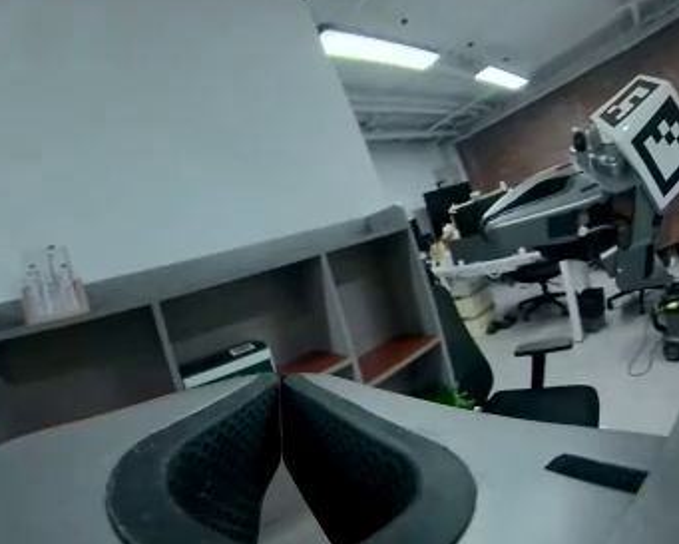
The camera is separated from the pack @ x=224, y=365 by 497 mm.
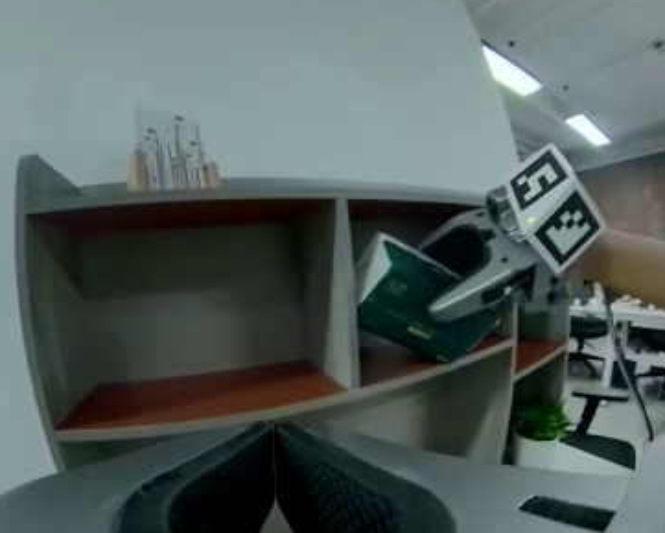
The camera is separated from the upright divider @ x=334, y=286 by 318 mm.
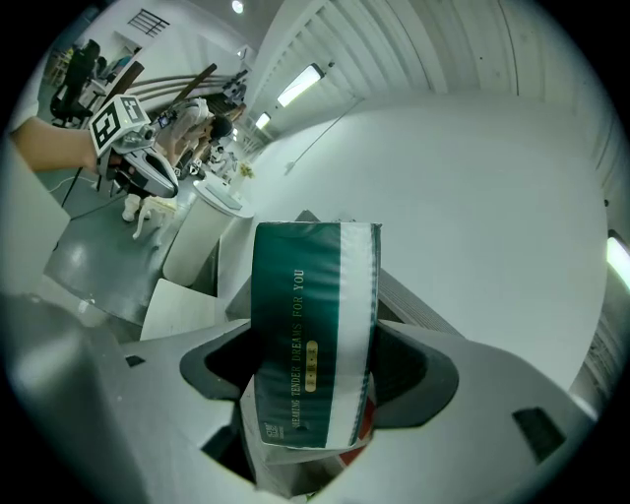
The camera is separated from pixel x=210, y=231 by 920 mm.
